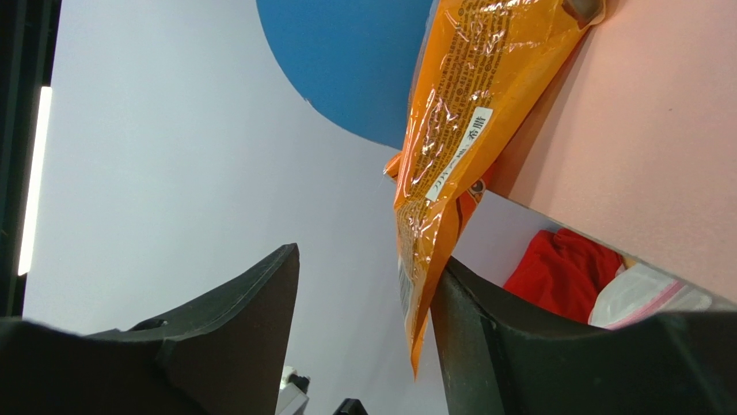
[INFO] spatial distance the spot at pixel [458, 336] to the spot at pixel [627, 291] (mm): 422
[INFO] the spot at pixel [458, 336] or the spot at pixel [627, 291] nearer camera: spot at pixel [458, 336]
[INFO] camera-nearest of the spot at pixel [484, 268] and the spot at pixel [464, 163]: spot at pixel [464, 163]
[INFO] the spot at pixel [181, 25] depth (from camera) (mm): 595
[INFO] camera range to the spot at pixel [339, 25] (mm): 223
